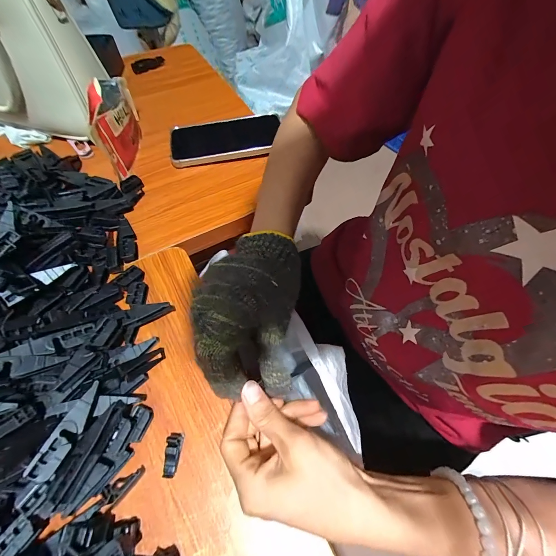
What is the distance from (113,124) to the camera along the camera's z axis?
0.352m

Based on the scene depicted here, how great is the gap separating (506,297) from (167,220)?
347 millimetres

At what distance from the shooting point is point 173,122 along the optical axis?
47.2cm

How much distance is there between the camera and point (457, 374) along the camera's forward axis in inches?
8.07

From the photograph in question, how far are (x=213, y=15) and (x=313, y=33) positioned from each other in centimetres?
100.1

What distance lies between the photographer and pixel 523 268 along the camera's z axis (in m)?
0.161

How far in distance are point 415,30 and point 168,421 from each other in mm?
342

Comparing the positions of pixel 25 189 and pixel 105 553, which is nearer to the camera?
pixel 105 553

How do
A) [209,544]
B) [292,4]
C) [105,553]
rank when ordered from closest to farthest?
[105,553] → [209,544] → [292,4]

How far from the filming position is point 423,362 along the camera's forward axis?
0.763 ft

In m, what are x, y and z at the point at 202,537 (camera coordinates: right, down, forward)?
(-0.056, 0.193, 0.207)

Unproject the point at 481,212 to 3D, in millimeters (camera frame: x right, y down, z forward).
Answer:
(123, -39, 168)

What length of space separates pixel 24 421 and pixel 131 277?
14.3cm

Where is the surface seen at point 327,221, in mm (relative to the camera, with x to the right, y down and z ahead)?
(148, -169, 829)

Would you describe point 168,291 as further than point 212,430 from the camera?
Yes

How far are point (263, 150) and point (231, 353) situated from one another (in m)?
0.322

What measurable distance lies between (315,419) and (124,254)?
0.265 m

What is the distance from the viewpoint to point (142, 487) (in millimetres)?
220

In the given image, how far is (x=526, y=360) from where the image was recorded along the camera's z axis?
0.162m

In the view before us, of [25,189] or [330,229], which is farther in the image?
[330,229]

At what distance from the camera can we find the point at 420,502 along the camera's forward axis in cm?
17.8

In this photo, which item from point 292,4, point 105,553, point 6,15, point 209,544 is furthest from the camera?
point 292,4

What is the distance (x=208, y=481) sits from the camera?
22.3cm
